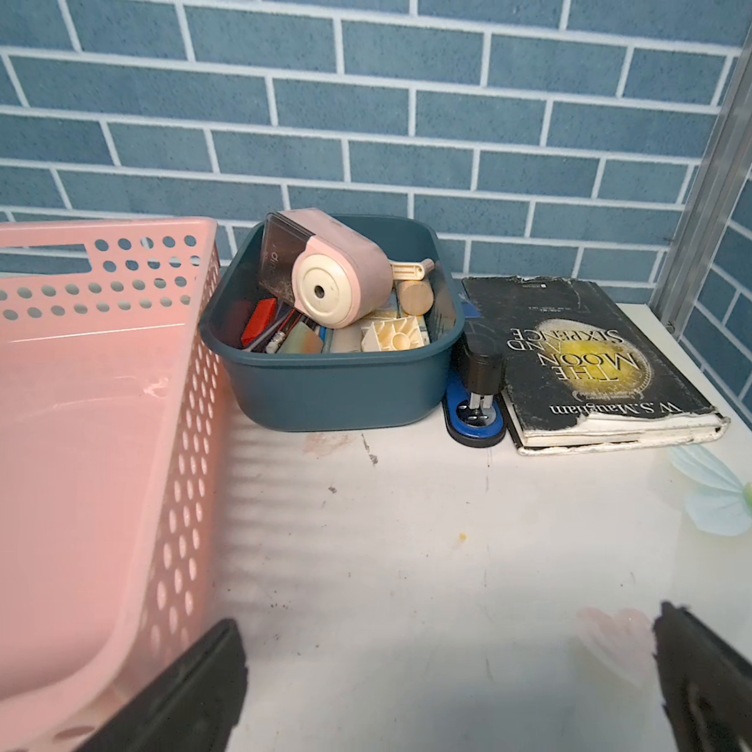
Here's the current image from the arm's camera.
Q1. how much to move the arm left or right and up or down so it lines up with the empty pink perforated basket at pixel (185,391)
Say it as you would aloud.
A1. left eleven centimetres, up zero centimetres

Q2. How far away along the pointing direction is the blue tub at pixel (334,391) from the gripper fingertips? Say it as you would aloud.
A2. seventeen centimetres

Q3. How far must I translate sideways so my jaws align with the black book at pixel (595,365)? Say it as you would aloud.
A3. right twelve centimetres

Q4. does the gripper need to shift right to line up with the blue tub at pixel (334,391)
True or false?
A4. false

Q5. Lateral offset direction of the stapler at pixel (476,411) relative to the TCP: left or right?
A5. right

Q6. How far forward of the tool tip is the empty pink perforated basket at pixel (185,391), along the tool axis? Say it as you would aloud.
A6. ten centimetres

